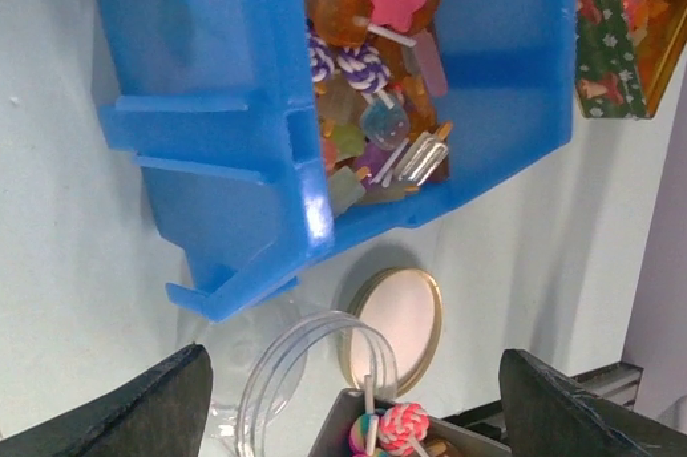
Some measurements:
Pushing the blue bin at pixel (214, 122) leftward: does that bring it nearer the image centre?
no
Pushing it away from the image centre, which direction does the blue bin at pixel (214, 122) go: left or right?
left
